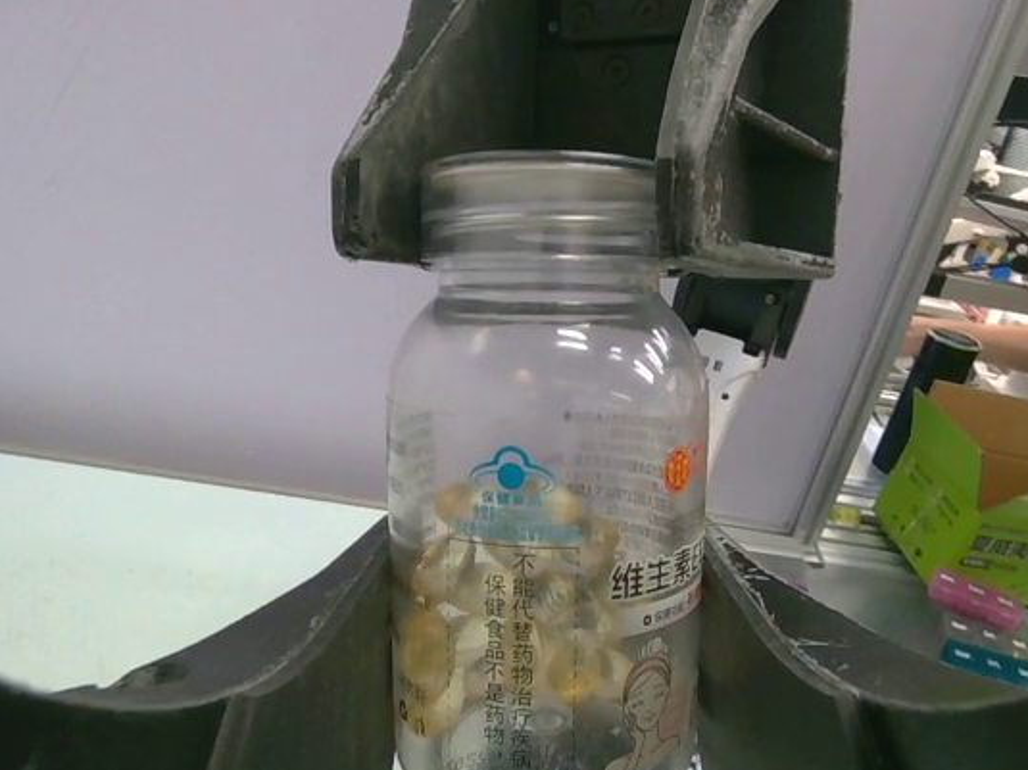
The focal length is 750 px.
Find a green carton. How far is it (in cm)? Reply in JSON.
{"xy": [1002, 481], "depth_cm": 92.1}
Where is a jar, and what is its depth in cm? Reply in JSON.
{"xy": [548, 404], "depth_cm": 10.1}
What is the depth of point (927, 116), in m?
0.671
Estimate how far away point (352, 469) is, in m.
0.876
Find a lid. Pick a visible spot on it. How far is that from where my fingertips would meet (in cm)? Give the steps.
Where the fingertips would meet: at (548, 510), depth: about 14.9 cm
Lid: at (489, 202), depth: about 10.0 cm
Ahead = object depth - fingertip depth = 10.0 - 14.9 = -4.9 cm
Right of the fingertips: about -0.7 cm
Down from the fingertips: about -4.7 cm
Straight-line distance = sqrt(ahead^2 + right^2 + down^2) = sqrt((-4.9)^2 + (-0.7)^2 + (-4.7)^2) = 6.8 cm
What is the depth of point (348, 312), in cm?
78.3
